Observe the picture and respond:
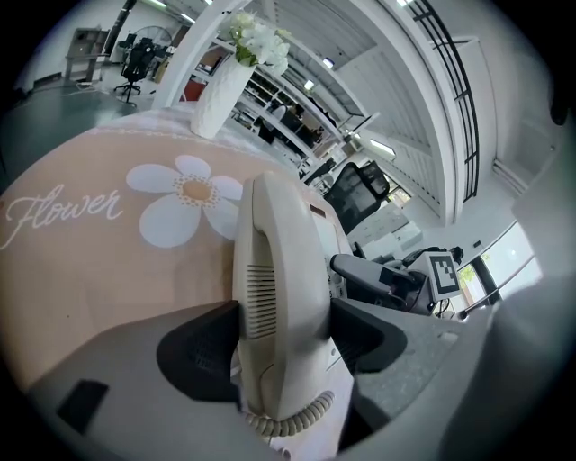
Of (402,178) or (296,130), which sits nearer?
(296,130)

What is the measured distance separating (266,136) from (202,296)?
2.59 metres

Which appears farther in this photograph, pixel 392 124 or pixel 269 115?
pixel 392 124

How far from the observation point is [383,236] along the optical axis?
3103mm

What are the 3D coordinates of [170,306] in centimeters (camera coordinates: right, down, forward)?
(-9.8, 6.3, 8.5)

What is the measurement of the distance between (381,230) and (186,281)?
4.05 m

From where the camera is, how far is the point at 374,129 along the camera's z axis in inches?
112.34

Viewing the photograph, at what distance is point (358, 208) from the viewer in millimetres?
1059

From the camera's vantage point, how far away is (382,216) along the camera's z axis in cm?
330.5

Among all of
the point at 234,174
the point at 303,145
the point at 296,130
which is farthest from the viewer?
the point at 296,130

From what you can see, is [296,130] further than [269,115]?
Yes

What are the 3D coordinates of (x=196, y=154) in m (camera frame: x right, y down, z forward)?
(-0.163, -0.141, 0.200)

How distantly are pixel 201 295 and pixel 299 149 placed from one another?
2.62 meters

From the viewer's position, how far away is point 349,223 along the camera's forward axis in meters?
1.13

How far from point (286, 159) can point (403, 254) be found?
3.61m

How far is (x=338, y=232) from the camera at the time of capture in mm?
461

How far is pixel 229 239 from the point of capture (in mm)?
165

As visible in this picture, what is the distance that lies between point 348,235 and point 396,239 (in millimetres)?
1397

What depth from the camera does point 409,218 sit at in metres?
2.98

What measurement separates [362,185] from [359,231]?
10.404 ft

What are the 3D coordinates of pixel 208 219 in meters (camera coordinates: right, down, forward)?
(-0.098, -0.016, 0.157)

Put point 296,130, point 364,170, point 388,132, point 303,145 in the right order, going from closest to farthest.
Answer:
1. point 364,170
2. point 303,145
3. point 296,130
4. point 388,132

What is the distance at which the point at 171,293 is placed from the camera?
0.299 feet
